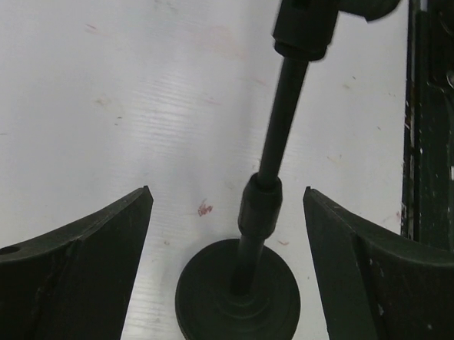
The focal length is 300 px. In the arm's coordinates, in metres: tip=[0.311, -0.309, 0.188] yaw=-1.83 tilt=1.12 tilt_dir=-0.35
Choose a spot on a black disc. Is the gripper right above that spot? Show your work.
Black disc: at (211, 313)
Going straight down, the gripper lands at: (204, 215)
Gap right in the image ~ 0.006 m
Gap up in the image ~ -0.083 m
Image right, in the arm's axes = (cos(yaw), sin(yaw)) = (cos(-1.83), sin(-1.83)) = (-0.256, -0.967)
Image up, in the arm's axes = (-sin(yaw), cos(yaw)) = (0.967, -0.256)
Move = gap right * image right + gap up * image up = 0.006 * (-0.256, -0.967) + (-0.083) * (0.967, -0.256) = (-0.082, 0.015) m
Target = tip + move = (0.311, -0.309) + (-0.082, 0.015) = (0.229, -0.294) m
Length of the move = sqrt((-0.082)**2 + 0.015**2) = 0.083 m
Lined up (within 0.02 m)? 0.083 >= 0.02, so no
